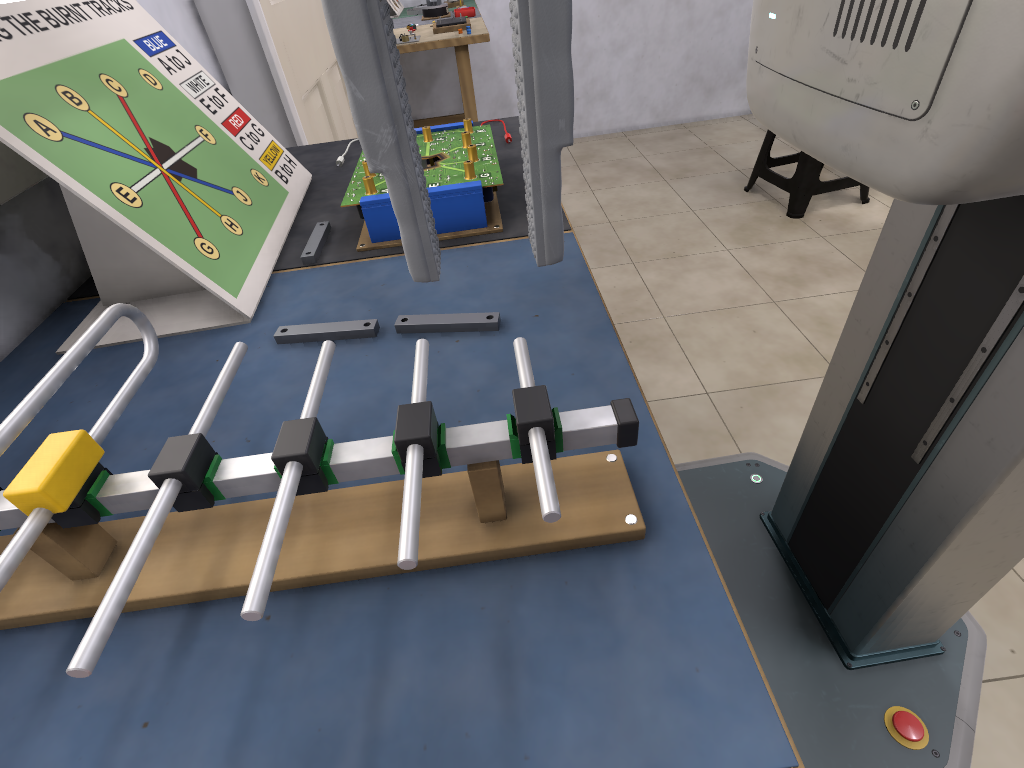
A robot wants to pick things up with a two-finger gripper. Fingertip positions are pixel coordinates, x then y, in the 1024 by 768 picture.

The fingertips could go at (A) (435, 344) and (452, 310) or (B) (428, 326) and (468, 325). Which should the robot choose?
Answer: A

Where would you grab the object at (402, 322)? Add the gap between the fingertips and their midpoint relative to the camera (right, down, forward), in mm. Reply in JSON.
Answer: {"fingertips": [[440, 311], [454, 341]], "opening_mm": 53, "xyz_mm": [-60, -53, 476]}

